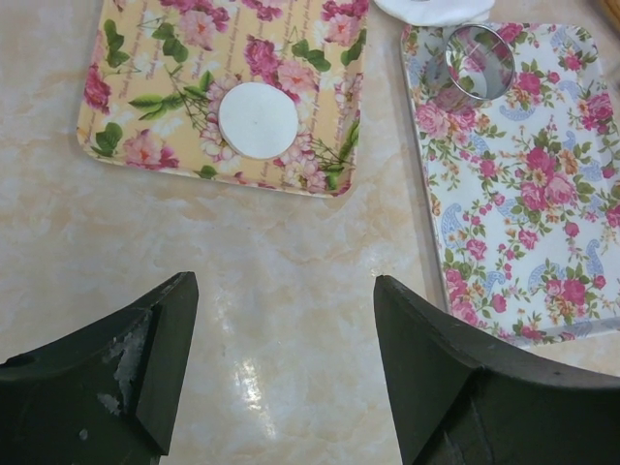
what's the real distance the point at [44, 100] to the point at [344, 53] My estimate is 251 millimeters.
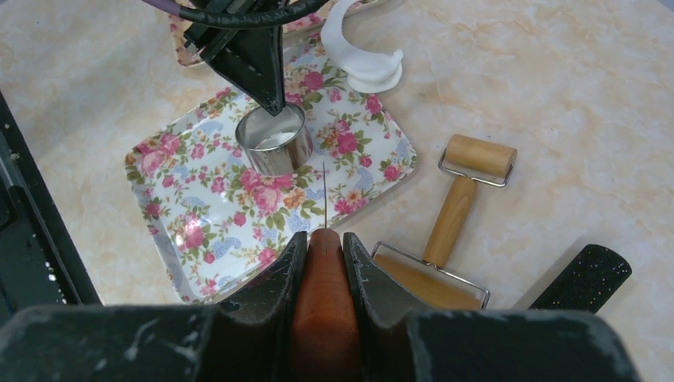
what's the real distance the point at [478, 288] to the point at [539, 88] My estimate is 227 millimeters.
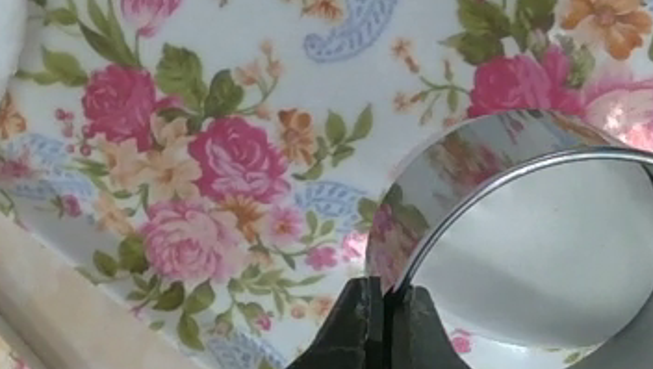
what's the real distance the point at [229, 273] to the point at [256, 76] My estimate is 67 millimeters.
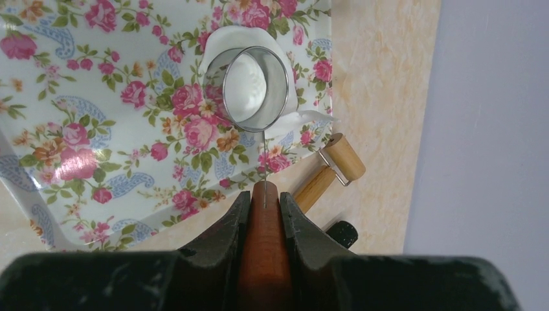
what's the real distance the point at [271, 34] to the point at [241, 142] My estimate is 109 millimeters.
